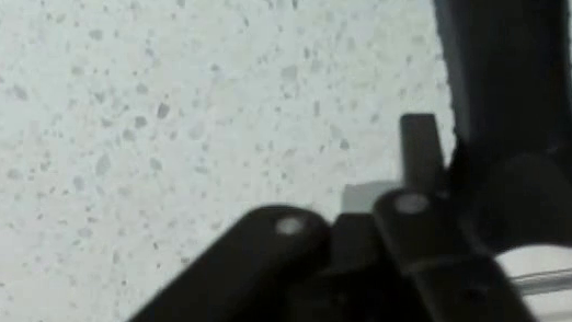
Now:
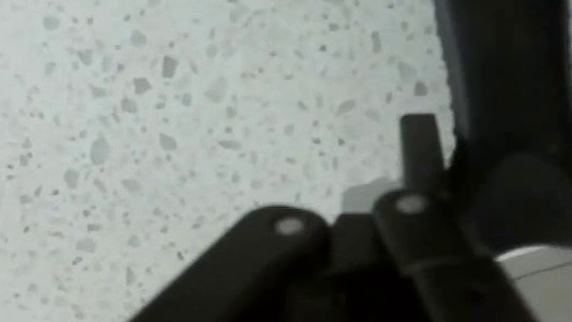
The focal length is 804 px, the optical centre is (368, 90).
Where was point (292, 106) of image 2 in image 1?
[249, 147]
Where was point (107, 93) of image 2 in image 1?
[113, 125]
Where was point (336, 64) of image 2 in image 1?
[285, 121]
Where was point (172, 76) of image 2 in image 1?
[163, 117]
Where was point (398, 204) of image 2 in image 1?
on the gripper
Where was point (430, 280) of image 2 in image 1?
on the gripper
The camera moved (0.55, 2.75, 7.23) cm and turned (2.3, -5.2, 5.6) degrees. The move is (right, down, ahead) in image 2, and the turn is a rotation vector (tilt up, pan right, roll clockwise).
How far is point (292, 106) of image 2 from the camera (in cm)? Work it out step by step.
Same point in image 1: (249, 147)
Lens distortion: small
With the camera's turn undone = (249, 147) rotated by (-2.3, 5.2, -5.6) degrees = (330, 187)
Shift in y = 187 - 106 = 81 px
Pixels from centre = 187 - 90 = 97 px
Depth = (focal length * move down - pixels from centre * move ahead) / shift = (804 * 2.75 - 97 * 7.23) / 81 = (2211 - 701.31) / 81 = 1509.69 / 81 = 18.6 cm
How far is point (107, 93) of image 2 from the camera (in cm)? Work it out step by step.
Same point in image 1: (113, 125)
Lens distortion: small
With the camera's turn undone = (113, 125) rotated by (-2.3, 5.2, -5.6) degrees = (197, 177)
Shift in x = 197 - 107 = 90 px
Pixels from centre = 197 - 368 = -171 px
Depth = (focal length * move right - pixels from centre * move ahead) / shift = (804 * 0.55 - (-171) * 7.23) / 90 = (442.2 - (-1236.33)) / 90 = 1678.53 / 90 = 18.7 cm
